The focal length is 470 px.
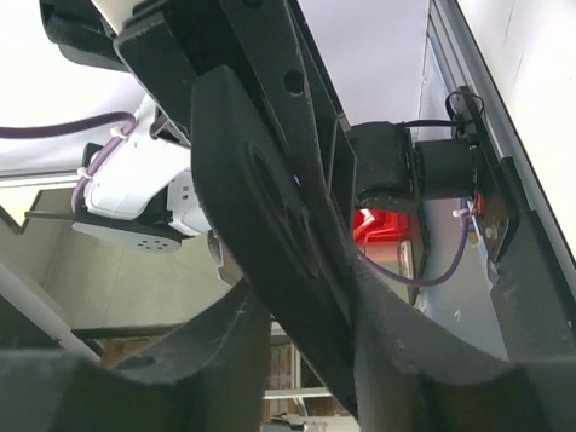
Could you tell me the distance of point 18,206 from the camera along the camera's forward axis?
3084mm

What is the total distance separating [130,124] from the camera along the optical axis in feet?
1.28

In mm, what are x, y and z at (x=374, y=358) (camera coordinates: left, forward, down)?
(-14, 75, 23)

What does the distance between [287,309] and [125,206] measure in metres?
0.38

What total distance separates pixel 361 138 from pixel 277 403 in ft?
8.56

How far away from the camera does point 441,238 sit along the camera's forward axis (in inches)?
27.32

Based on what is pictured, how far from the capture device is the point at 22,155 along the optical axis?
0.93 meters

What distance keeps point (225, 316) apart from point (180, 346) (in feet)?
0.05

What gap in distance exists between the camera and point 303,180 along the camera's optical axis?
0.553 feet

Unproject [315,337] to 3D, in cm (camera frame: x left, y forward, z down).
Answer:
(-0.7, 11.9, 3.1)

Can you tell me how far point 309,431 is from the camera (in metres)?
1.02

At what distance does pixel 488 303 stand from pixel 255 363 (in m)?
0.45

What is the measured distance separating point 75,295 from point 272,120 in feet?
11.51

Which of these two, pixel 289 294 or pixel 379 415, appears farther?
pixel 289 294

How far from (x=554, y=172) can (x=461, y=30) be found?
0.28 meters

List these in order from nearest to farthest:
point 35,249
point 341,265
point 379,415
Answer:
point 379,415
point 341,265
point 35,249

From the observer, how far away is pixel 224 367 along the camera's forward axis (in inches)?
2.81

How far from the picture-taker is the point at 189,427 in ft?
0.18

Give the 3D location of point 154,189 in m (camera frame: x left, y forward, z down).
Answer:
(0.121, 0.437, -0.024)

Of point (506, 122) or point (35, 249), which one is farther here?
point (35, 249)

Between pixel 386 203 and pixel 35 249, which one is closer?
pixel 386 203

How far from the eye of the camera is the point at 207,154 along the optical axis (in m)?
0.11

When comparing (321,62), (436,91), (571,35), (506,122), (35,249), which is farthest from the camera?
(35,249)
